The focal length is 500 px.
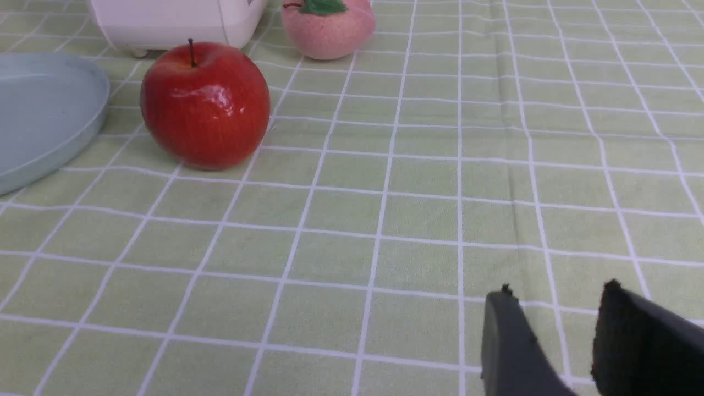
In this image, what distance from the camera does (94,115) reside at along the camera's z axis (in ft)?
1.185

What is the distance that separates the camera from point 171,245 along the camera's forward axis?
29.3 cm

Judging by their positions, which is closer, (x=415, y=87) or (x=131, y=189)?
(x=131, y=189)

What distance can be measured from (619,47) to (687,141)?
150 millimetres

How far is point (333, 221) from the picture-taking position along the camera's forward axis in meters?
0.304

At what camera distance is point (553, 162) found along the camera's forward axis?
1.109ft

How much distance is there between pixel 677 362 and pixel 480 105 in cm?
33.3

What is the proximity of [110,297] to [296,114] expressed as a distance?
7.65 inches

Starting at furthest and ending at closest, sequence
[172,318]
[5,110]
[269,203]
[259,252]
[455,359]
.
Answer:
[5,110]
[269,203]
[259,252]
[172,318]
[455,359]

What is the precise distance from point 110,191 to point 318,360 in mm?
189

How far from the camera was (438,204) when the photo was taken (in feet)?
1.025

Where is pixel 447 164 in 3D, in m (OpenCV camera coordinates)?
(0.058, -0.029, 0.340)

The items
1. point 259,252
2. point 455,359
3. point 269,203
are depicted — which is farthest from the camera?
point 269,203

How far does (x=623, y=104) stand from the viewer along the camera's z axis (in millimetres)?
391

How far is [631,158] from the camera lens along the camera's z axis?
1.111 feet

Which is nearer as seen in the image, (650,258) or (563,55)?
(650,258)

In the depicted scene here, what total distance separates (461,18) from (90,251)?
0.407m

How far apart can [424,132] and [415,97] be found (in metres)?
0.052

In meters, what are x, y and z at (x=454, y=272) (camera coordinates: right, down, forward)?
(0.050, 0.036, 0.272)

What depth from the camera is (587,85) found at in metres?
0.412

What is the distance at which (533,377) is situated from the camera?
0.080 meters

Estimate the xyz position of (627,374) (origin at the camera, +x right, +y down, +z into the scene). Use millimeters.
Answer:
(50, 32, 95)

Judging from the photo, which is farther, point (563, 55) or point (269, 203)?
point (563, 55)
